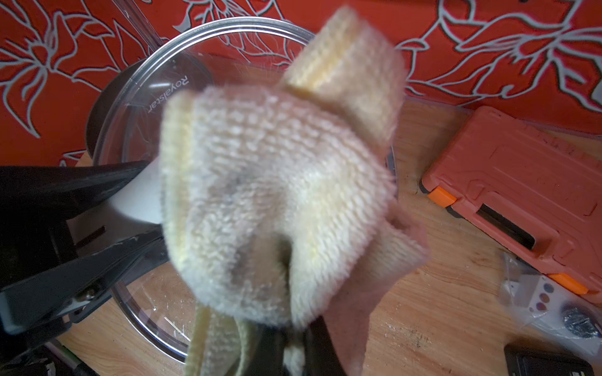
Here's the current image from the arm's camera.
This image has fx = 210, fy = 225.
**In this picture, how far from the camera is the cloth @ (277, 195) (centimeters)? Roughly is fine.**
~6 centimeters

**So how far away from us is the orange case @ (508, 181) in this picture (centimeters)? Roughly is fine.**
~34 centimeters

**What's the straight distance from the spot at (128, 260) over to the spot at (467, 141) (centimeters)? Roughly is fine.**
~49 centimeters

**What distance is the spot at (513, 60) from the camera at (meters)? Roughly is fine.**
~0.36 meters

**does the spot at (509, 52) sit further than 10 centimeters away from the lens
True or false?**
true

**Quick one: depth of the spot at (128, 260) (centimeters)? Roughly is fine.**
~14 centimeters

